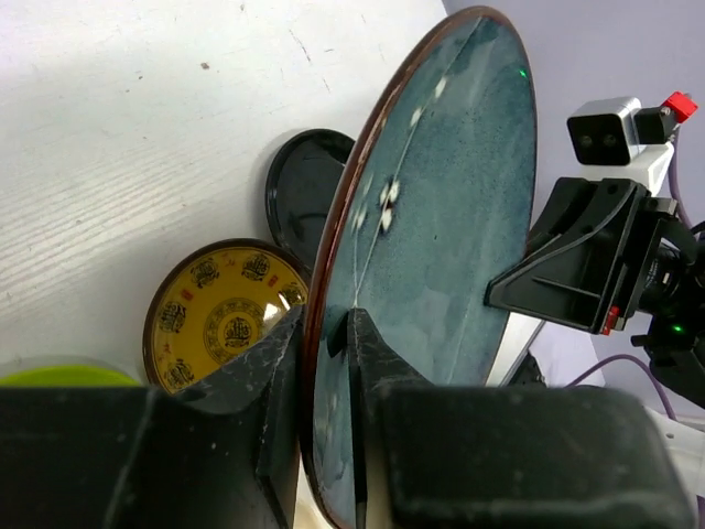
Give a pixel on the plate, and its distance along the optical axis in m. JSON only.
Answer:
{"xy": [442, 243], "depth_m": 0.200}

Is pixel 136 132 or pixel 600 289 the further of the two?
pixel 136 132

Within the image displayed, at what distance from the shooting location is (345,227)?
0.113 m

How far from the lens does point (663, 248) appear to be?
307 millimetres

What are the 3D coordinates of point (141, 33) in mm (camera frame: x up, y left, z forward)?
(176, 152, 320)

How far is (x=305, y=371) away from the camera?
0.113m

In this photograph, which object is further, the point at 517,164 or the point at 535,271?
the point at 535,271

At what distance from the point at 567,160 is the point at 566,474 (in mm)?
711

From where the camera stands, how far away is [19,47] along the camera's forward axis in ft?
0.888

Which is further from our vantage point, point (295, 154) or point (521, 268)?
point (295, 154)

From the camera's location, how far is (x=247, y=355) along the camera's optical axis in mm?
99

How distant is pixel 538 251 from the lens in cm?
27.2

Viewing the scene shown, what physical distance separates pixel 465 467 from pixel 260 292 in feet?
1.093

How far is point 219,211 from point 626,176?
30.1cm

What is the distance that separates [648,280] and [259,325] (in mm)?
288

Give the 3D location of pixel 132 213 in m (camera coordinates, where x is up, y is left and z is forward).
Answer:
(0.039, 0.150, 0.305)

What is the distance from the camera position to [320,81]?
42.8 cm

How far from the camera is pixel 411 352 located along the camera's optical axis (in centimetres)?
20.0
